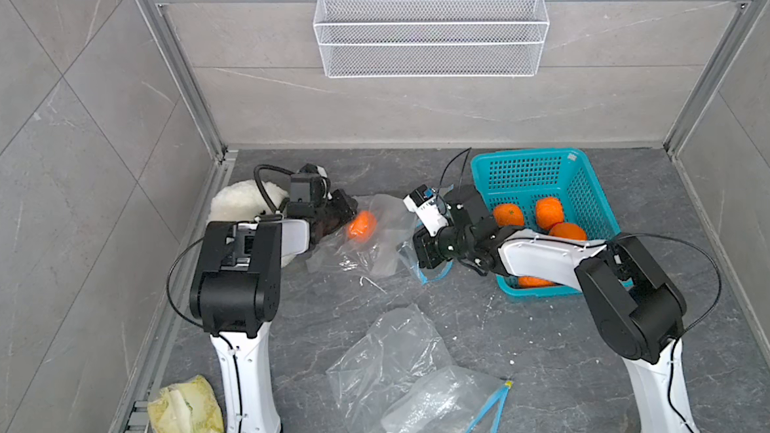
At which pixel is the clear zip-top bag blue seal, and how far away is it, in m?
(424, 418), 0.770 m
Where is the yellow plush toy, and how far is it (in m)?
(187, 415), 0.791 m
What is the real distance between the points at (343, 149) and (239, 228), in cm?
60.8
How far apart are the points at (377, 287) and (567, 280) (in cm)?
45.3
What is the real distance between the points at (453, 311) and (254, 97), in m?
0.691
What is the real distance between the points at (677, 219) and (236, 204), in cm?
94.4
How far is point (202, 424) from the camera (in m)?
0.788
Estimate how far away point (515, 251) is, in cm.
71.2
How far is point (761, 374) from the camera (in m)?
0.870
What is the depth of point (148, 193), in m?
0.966
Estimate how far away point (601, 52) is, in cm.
105.6
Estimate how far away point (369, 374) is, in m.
0.829
